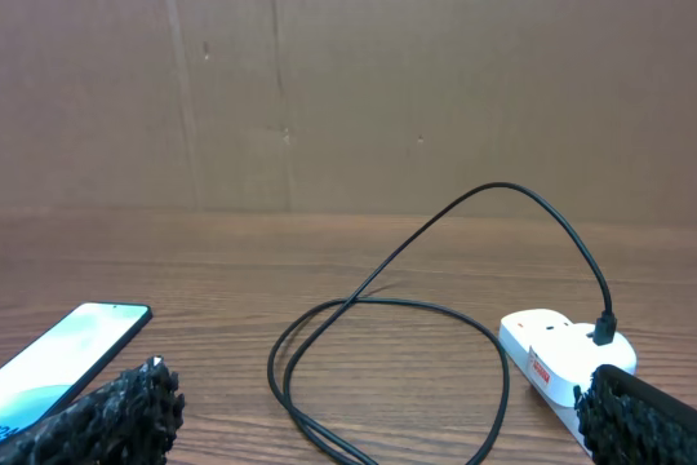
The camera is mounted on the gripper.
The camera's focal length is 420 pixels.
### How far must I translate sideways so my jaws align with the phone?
Left by 27.2 cm

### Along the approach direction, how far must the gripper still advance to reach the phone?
17.5 cm

